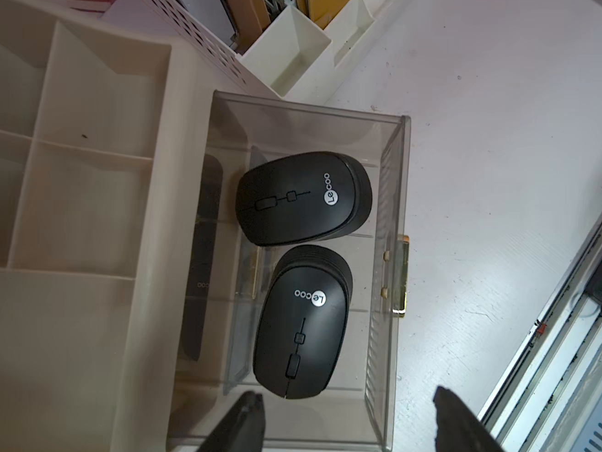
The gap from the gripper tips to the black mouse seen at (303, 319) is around 12 centimeters.
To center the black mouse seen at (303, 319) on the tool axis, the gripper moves 3 centimeters to the left and 6 centimeters down.
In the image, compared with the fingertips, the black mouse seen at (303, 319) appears higher.
